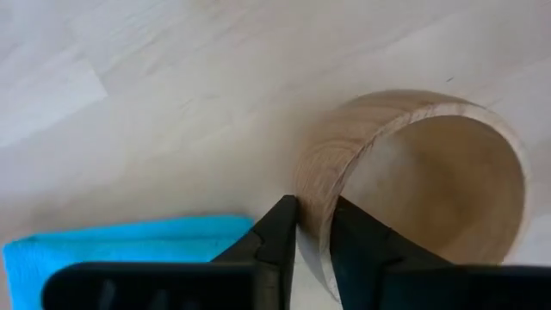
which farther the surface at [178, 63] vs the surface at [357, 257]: The surface at [178, 63].
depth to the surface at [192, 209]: 177 mm.
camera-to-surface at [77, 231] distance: 175 mm.
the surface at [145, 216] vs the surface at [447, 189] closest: The surface at [447, 189].
